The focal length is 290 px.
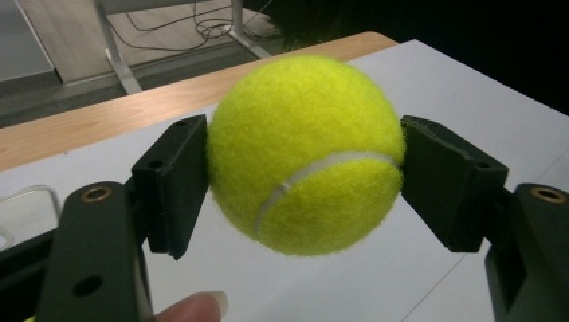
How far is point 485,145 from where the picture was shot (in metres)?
0.365

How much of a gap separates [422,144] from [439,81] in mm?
448

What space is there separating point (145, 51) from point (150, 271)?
6.248 feet

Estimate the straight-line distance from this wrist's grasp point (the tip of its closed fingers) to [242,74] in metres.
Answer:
0.390

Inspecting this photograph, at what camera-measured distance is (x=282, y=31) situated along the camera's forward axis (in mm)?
2115

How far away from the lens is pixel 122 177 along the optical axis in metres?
0.276

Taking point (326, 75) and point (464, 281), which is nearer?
point (326, 75)

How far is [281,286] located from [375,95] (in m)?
0.182

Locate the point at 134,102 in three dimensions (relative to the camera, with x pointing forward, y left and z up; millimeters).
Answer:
(390, 201, 79)

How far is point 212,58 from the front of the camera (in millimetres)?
1820

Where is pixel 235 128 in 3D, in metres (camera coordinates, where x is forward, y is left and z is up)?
(0.072, 0.012, 0.008)

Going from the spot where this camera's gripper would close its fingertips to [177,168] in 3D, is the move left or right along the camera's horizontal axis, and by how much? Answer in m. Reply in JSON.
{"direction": "left", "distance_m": 0.032}

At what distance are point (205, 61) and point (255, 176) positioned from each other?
188.6cm

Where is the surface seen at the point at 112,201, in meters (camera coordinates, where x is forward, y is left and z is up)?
(0.068, 0.041, -0.010)

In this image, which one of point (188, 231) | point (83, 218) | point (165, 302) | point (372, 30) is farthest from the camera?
point (372, 30)

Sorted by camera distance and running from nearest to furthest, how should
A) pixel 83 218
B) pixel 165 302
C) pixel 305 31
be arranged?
pixel 83 218, pixel 165 302, pixel 305 31

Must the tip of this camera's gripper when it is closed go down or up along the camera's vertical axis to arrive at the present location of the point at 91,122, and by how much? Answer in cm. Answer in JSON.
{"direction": "up", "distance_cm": 4.3}

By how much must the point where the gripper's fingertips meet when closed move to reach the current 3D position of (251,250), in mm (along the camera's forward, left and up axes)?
(129, 31, -77)

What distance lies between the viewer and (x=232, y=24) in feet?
6.416

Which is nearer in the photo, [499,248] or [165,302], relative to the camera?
[499,248]

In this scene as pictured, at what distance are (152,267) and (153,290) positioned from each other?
0.018 m

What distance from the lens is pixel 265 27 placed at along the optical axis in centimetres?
217.2

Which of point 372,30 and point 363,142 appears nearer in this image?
point 363,142

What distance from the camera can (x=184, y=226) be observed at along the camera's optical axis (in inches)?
3.17

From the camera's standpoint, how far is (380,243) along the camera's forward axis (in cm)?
25.3

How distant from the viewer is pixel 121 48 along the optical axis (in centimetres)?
177.3

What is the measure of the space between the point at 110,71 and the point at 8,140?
1.510m
